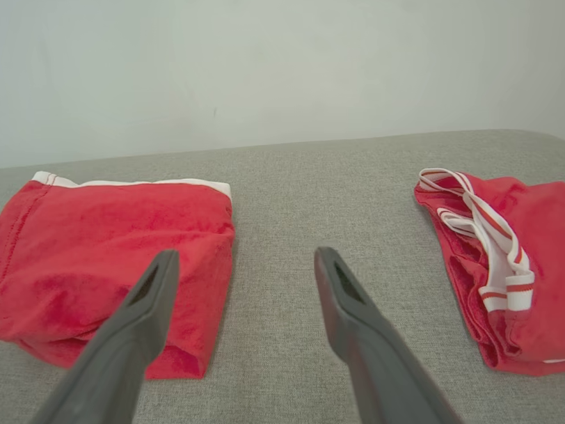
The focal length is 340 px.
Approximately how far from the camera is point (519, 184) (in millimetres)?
274

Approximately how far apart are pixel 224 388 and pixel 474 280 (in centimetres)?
17.1

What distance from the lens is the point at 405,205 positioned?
313 mm

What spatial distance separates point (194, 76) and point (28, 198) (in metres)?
0.402

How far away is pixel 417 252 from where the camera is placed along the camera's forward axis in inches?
10.39

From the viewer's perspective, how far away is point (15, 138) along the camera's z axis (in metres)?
0.641

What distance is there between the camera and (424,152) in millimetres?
412

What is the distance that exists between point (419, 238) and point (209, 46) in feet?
1.490

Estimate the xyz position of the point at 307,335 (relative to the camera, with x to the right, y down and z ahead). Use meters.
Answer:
(0.016, 0.079, 0.212)

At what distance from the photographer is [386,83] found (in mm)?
579

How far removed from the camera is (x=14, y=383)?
0.645 feet

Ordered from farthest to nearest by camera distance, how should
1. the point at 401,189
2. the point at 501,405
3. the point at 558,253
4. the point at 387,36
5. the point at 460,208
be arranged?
the point at 387,36, the point at 401,189, the point at 460,208, the point at 558,253, the point at 501,405

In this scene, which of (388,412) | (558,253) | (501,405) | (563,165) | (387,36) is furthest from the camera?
(387,36)

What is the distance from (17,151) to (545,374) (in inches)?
33.50

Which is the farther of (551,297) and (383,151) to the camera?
(383,151)

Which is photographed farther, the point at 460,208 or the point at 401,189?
the point at 401,189

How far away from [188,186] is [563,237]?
0.264 m

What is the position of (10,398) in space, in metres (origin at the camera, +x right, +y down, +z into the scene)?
(-0.173, 0.118, 0.190)

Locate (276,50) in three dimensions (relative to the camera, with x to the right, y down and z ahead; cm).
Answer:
(-1.0, -24.9, 55.7)

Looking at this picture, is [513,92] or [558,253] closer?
[558,253]

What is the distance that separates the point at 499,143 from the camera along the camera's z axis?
1.460ft

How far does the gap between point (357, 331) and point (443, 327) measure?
6.48 inches

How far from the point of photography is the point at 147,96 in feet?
1.956
